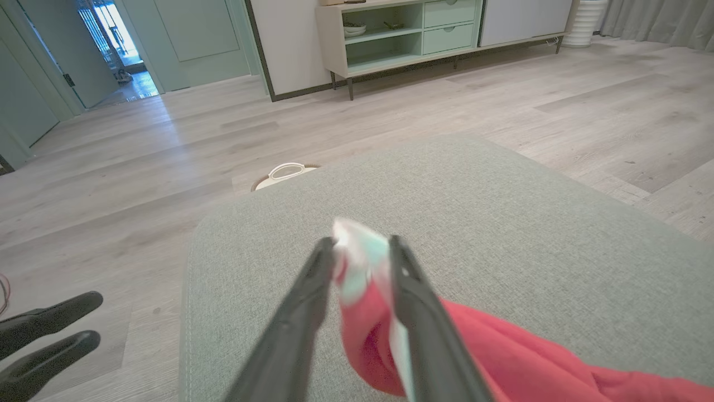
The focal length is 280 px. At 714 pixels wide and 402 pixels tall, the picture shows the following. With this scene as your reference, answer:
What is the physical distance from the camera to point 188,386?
21.8cm

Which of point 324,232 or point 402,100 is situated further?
point 402,100

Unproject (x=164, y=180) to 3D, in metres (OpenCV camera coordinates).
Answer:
(-0.883, -0.195, 1.241)

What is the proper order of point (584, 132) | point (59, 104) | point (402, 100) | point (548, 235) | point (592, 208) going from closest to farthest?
point (548, 235)
point (592, 208)
point (584, 132)
point (402, 100)
point (59, 104)

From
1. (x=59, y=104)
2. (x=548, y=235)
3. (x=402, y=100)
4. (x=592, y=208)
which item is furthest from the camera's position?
(x=59, y=104)

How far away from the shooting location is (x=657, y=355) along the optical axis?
0.166 m

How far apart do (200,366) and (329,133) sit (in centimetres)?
135.4

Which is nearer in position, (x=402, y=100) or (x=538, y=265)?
(x=538, y=265)

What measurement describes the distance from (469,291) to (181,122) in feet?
7.236

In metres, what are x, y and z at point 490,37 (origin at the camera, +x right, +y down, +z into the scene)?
(0.949, -1.327, 1.922)

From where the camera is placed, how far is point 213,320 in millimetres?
258

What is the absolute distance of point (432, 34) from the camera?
1.767 meters

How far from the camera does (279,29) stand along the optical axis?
1.724 metres

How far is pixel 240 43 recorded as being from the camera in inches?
101.63

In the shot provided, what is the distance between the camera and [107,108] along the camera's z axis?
7.891ft

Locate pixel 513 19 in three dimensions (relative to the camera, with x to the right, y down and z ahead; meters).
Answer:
(1.118, -1.457, 1.905)

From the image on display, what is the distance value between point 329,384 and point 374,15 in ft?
7.004

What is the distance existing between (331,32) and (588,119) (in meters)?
1.478

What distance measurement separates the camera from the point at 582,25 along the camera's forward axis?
2278 mm

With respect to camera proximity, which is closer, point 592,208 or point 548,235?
point 548,235

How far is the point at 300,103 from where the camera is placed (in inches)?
74.40

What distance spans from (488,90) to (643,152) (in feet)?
3.077

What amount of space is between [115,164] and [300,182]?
1.614m
